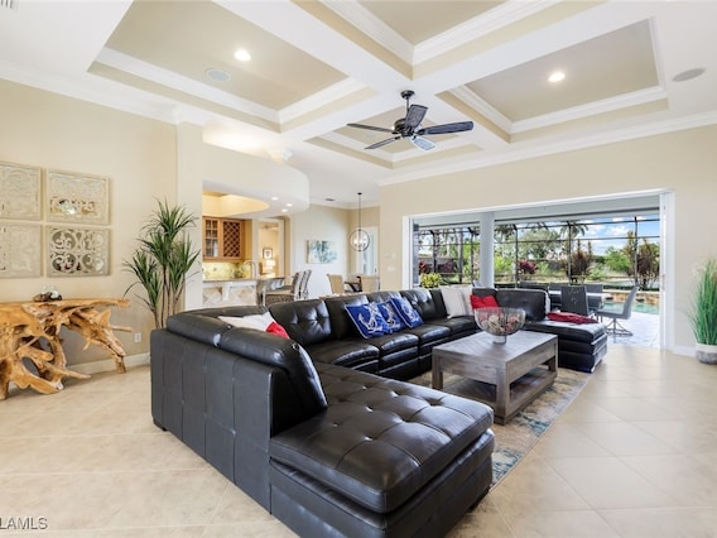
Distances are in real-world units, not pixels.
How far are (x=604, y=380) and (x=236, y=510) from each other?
370 centimetres

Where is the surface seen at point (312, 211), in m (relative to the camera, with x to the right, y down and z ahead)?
(-1.37, -1.71, 10.74)

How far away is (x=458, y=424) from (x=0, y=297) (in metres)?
4.40

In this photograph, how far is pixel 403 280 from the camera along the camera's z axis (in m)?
7.76

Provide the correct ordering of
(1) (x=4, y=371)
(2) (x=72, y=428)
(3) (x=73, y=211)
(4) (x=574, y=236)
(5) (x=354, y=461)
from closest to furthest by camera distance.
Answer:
1. (5) (x=354, y=461)
2. (2) (x=72, y=428)
3. (1) (x=4, y=371)
4. (3) (x=73, y=211)
5. (4) (x=574, y=236)

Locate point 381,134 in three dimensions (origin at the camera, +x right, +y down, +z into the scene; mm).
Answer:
(385, -2190, 5839)

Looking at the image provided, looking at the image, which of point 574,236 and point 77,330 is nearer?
point 77,330

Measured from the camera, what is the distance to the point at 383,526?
124 centimetres

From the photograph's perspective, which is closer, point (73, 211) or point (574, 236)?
point (73, 211)

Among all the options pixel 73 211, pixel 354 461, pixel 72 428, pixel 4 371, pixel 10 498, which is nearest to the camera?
pixel 354 461

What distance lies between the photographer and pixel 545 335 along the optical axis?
3725 mm

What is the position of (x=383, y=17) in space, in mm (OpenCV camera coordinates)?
(217, -2188, 3115)

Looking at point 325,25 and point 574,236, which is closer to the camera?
point 325,25

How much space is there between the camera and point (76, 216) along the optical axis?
3.95 meters

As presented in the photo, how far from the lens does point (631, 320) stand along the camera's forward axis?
26.5 feet

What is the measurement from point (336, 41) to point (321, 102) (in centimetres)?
166

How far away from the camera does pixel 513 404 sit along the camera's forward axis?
2.82 metres

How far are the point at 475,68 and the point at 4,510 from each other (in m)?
4.56

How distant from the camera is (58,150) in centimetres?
384

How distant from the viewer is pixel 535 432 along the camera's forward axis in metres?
2.56

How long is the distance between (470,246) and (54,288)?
31.9ft

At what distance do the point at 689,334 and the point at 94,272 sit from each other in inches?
292

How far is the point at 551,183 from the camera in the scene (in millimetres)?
5724
